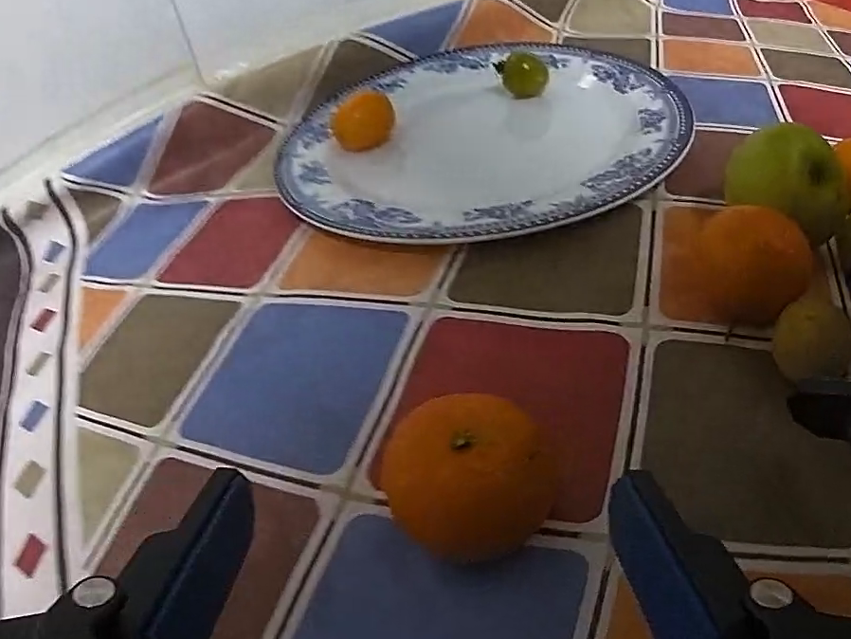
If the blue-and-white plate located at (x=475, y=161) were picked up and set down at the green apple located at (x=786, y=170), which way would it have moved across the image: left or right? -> right
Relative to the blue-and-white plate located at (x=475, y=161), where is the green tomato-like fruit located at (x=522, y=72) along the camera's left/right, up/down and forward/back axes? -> right: 31 mm, up: 65 mm and forward: 33 mm
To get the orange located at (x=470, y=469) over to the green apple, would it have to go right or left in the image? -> right
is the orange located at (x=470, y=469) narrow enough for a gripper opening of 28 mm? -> no
